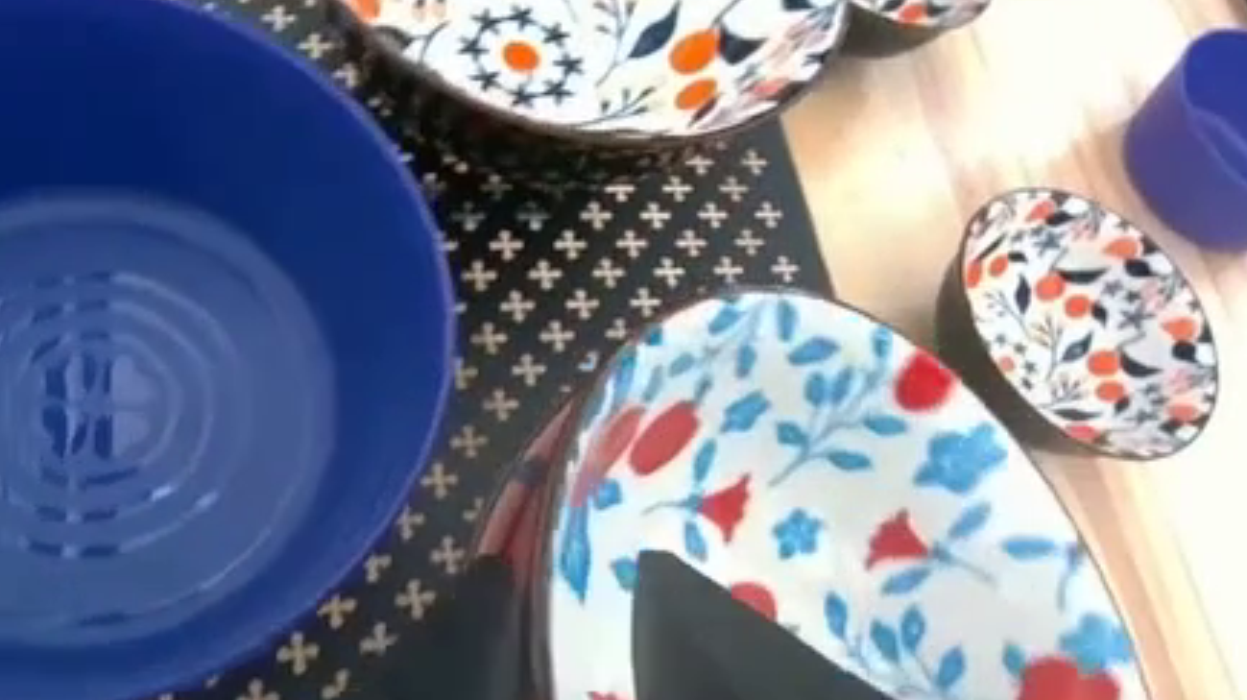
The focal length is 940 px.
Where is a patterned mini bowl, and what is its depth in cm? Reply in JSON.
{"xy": [1072, 326], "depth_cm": 41.6}
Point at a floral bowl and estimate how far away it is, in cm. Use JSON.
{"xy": [620, 27], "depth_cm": 23.4}
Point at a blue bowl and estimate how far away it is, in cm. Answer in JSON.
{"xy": [18, 321], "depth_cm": 17.3}
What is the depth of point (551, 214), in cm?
22.6
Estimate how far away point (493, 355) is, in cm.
21.0
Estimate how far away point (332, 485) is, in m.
0.170
